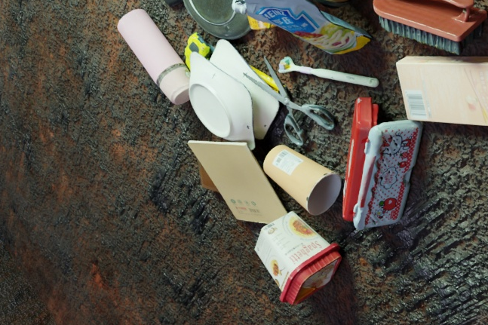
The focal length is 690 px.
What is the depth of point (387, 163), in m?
0.973
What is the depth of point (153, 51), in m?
1.280
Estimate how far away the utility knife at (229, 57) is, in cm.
119.4
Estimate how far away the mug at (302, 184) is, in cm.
115.3
